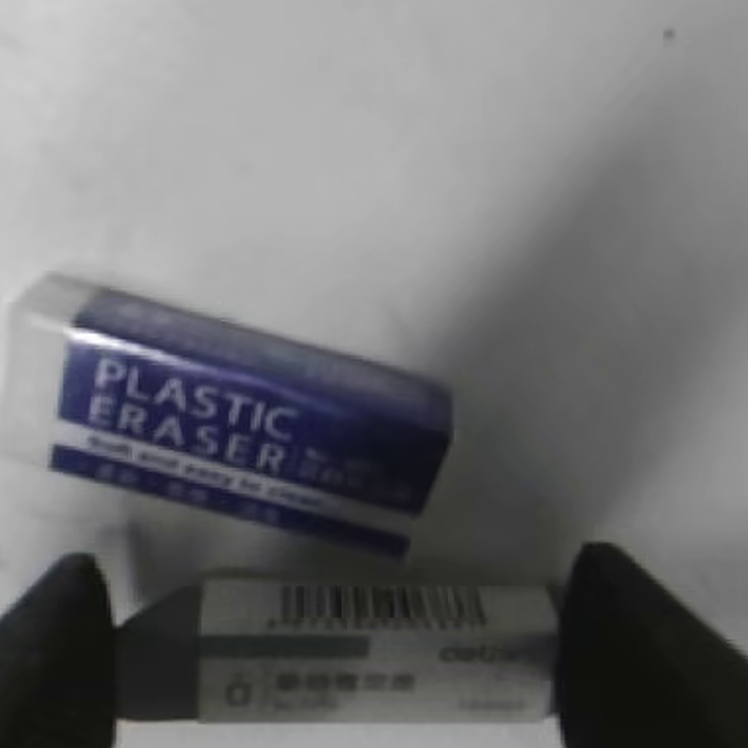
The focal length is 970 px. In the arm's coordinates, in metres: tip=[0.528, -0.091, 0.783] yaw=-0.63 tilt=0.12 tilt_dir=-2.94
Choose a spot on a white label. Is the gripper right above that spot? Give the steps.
White label: at (297, 652)
Going straight down, the gripper lands at: (341, 626)
Gap right in the picture: about -0.005 m
Gap up in the picture: about 0.002 m
Picture right, in the arm's axes = (cos(yaw), sin(yaw)) = (cos(-0.63), sin(-0.63)) = (0.808, -0.589)
Picture up, in the arm's axes = (-sin(yaw), cos(yaw)) = (0.589, 0.808)
Move = gap right * picture right + gap up * picture up = -0.005 * (0.808, -0.589) + 0.002 * (0.589, 0.808) = (-0.003, 0.005) m
Goal = tip + move = (0.528, -0.091) + (-0.003, 0.005) = (0.525, -0.086) m
Length of the move = sqrt((-0.003)^2 + 0.005^2) = 0.006 m
Lined up (within 0.02 m)? 0.006 < 0.02, so yes
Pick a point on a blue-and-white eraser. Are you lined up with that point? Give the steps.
Blue-and-white eraser: at (139, 395)
Going straight down, the gripper lands at: (341, 626)
Gap right in the picture: about -0.023 m
Gap up in the picture: about 0.030 m
Picture right, in the arm's axes = (cos(yaw), sin(yaw)) = (cos(-0.63), sin(-0.63)) = (0.808, -0.589)
Picture up, in the arm's axes = (-sin(yaw), cos(yaw)) = (0.589, 0.808)
Move = gap right * picture right + gap up * picture up = -0.023 * (0.808, -0.589) + 0.030 * (0.589, 0.808) = (-0.001, 0.038) m
Goal = tip + move = (0.528, -0.091) + (-0.001, 0.038) = (0.527, -0.053) m
Length of the move = sqrt((-0.001)^2 + 0.038^2) = 0.038 m
Lined up (within 0.02 m)? 0.038 >= 0.02, so no
